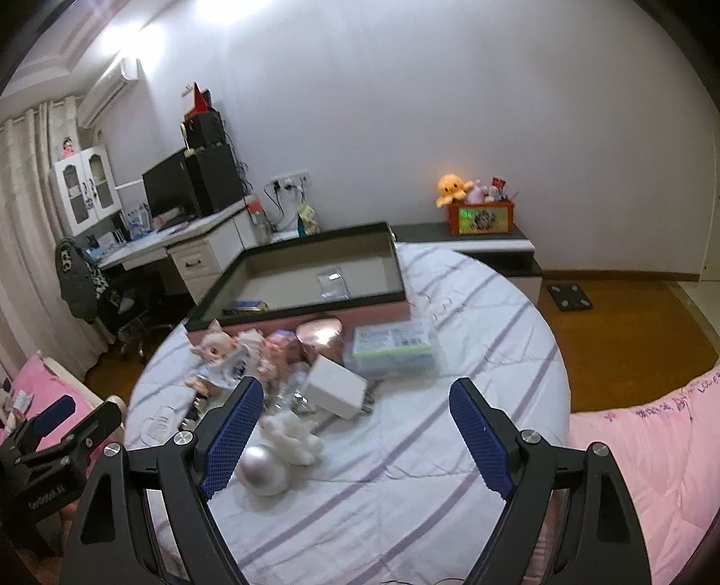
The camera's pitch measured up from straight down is 59°.
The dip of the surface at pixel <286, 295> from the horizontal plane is 0°.
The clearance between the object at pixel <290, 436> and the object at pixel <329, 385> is 1.0 inches.
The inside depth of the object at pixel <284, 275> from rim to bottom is 2.0 inches.
